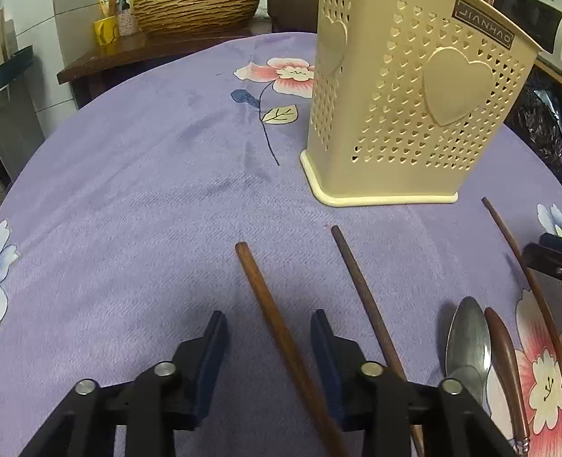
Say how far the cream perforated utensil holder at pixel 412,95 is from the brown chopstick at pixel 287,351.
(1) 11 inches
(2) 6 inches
(2)
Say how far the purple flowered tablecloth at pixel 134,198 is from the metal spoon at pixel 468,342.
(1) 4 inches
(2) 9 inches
(2)
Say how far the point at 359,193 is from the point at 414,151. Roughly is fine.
2 inches
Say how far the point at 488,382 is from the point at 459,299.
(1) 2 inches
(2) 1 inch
(1)
